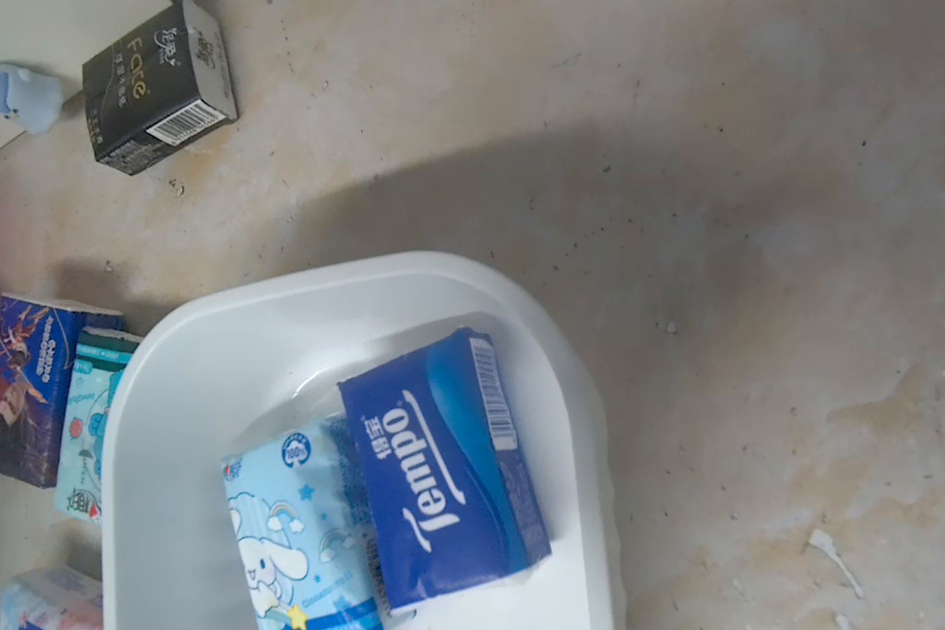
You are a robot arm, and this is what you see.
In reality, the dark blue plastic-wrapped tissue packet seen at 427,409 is 5.0 centimeters wide.
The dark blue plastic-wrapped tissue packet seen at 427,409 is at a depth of 18.8 centimeters.
